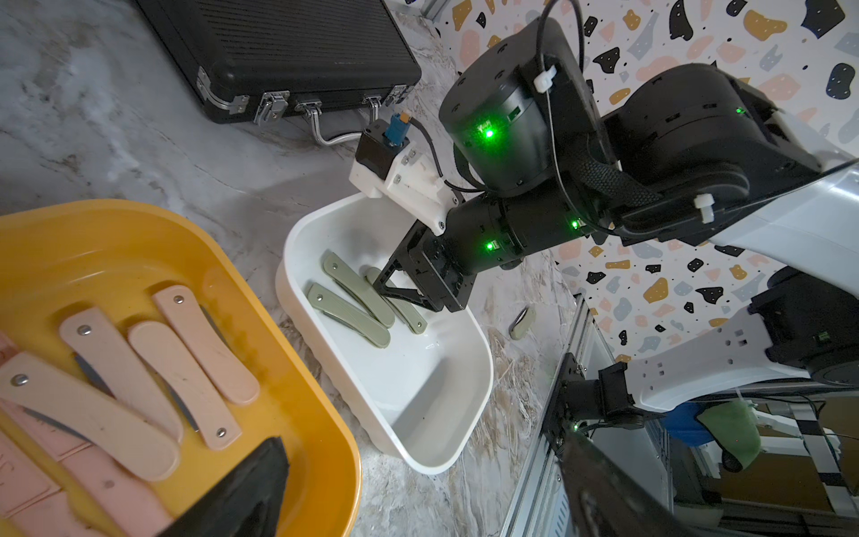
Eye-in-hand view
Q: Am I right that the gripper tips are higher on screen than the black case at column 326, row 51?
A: No
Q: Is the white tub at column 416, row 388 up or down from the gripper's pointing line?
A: Down
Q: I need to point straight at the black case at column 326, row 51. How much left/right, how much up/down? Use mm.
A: Left by 103 mm / up by 145 mm
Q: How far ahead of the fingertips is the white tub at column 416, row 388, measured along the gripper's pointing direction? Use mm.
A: Around 192 mm
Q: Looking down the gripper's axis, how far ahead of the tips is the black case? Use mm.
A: Around 323 mm
